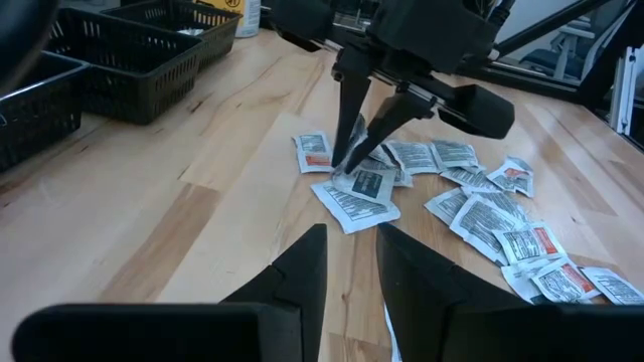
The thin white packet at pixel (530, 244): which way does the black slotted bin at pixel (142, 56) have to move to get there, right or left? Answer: right
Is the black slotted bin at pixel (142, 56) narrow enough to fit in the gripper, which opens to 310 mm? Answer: yes
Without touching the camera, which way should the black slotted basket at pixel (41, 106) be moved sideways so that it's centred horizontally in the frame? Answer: right
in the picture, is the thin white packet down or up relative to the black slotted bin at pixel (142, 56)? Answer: down
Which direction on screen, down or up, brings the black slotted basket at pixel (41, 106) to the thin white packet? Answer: down
